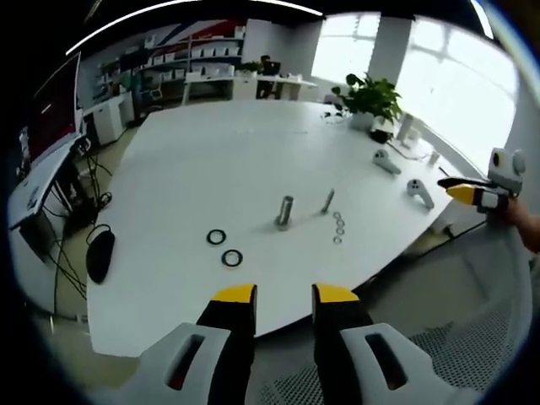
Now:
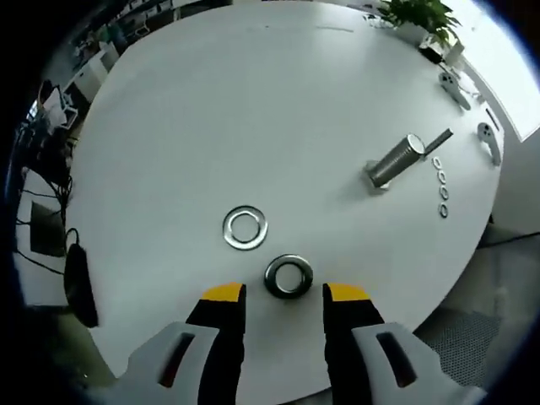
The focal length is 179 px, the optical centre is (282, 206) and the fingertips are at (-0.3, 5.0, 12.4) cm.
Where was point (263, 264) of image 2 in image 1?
[225, 258]
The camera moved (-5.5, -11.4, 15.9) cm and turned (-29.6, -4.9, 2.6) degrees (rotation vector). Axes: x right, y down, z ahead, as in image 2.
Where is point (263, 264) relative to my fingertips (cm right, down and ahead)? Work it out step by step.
In image 1: (225, 258)
Lens distortion: small
Corrected for the turn = (225, 258) rotated by (29.6, 4.9, -2.6) degrees = (243, 165)
Parallax in y = 165 - 264 = -99 px
Pixels from centre = 165 - 206 = -41 px
Depth = (focal length · move down - pixels from centre · move ahead) / parallax = (179 · (-11.4) - (-41) · 15.9) / (-99) = (-2040.6 - (-651.9)) / (-99) = -1388.7 / (-99) = 14.0 cm
Right of the camera ≈ -1.5 cm
Down from the camera ≈ 4.7 cm
From the fingertips = (right, down, depth) - fingertips = (-1.5, 4.7, 14.0) - (-0.3, 5.0, 12.4) = (-1.2, -0.3, 1.6) cm
Would closing now pinch that exact spot? no
